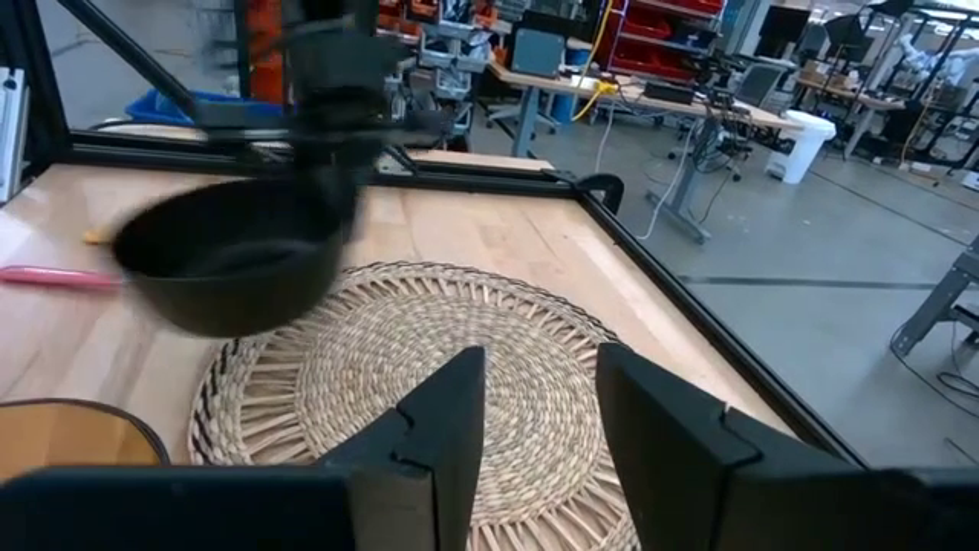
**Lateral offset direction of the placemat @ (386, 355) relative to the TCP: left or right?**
Left, as far as I can tell.

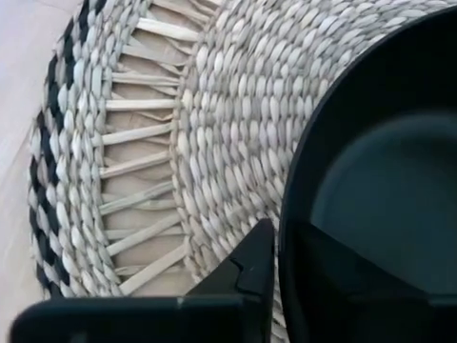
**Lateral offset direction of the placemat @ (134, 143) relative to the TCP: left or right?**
Left, as far as I can tell.

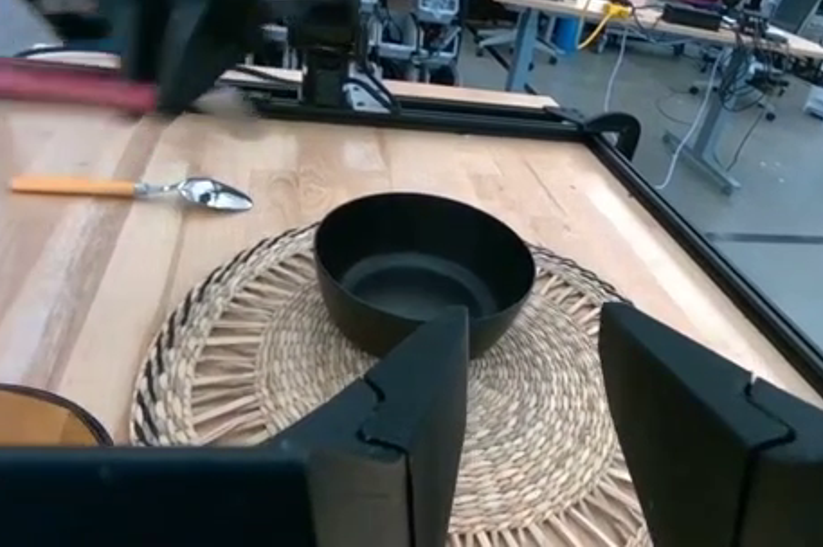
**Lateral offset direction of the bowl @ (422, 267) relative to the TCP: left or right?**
Left, as far as I can tell.

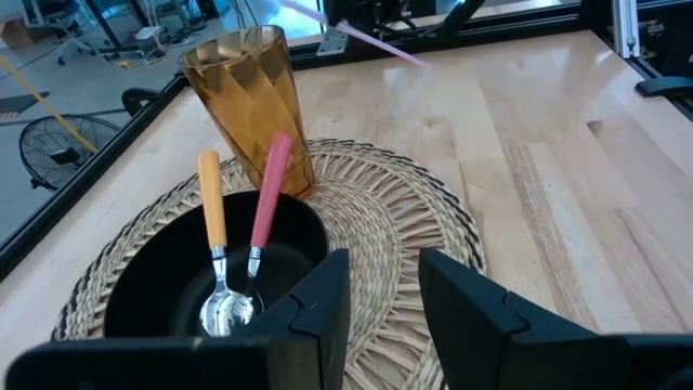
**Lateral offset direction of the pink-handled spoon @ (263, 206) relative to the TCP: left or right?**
Left, as far as I can tell.

